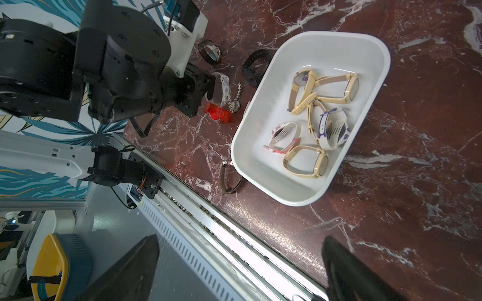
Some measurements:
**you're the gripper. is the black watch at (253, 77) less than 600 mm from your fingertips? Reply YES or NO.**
YES.

